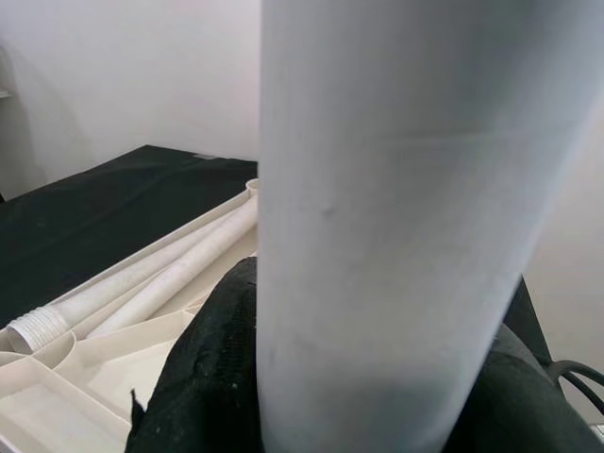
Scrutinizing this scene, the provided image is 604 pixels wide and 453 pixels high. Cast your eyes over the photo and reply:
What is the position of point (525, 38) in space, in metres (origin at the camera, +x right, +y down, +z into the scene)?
(0.025, -0.023, 0.044)

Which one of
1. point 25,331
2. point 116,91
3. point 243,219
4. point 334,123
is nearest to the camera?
point 334,123

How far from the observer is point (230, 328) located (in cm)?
6.5

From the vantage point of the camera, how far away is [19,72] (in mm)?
829

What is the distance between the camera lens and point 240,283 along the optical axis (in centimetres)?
7.6

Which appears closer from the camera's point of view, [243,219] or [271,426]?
[271,426]

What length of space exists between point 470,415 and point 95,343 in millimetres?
314

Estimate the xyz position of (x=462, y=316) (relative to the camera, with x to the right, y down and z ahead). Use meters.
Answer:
(0.025, 0.013, 0.061)

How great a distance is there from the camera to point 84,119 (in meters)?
0.854

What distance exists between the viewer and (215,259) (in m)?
0.417

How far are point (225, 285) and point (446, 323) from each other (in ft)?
0.139

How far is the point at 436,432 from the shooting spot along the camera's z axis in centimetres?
6.2

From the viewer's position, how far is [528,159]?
0.166ft

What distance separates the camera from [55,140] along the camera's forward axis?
886mm

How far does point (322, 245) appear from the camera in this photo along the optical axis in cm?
5.6

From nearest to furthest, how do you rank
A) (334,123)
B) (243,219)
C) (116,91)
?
(334,123) < (243,219) < (116,91)

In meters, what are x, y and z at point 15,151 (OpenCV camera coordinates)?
(-0.721, -0.203, 0.914)

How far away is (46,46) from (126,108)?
8.14 inches

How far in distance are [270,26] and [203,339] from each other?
4.9cm

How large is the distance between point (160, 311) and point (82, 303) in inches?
2.80

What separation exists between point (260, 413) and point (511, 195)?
5.1 cm

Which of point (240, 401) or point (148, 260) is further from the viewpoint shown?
point (148, 260)
